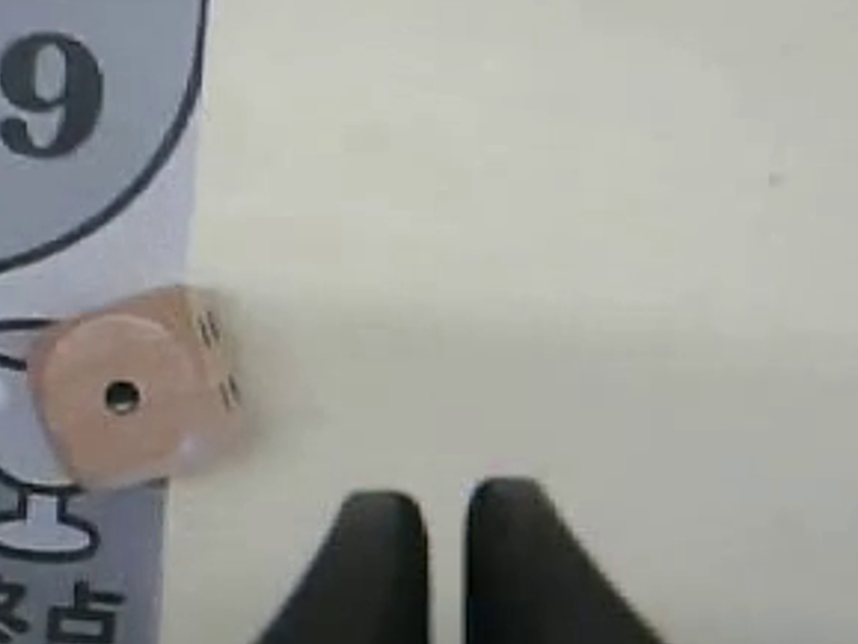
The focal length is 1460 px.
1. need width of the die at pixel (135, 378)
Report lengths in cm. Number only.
3.2
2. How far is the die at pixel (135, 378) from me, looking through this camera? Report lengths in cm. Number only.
23.8
